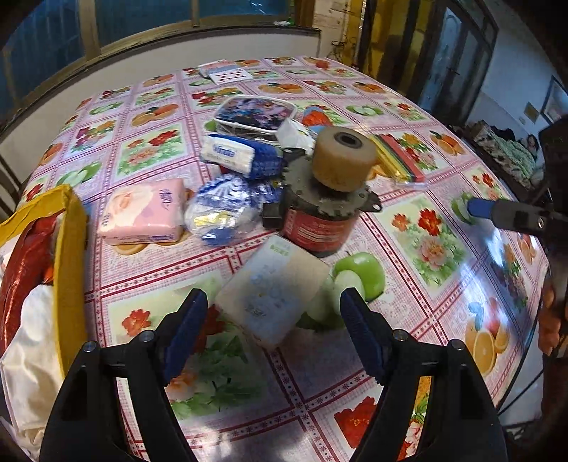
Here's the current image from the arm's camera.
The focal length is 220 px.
- Find the red can and give the pixel. If something is missing from the image, reply "NOT_FOUND".
= (320, 220)
- Guess how far the spot at (321, 106) is from the lens. Answer in centimeters. Leave out the unit.
= 32.6
- is there a blue-and-white bag here
Answer yes or no.
= Yes
- I need the actual distance from the spot at (197, 351) to the spot at (380, 254), not the on-screen one. Answer in centimeters. Leave out the unit.
= 15.9
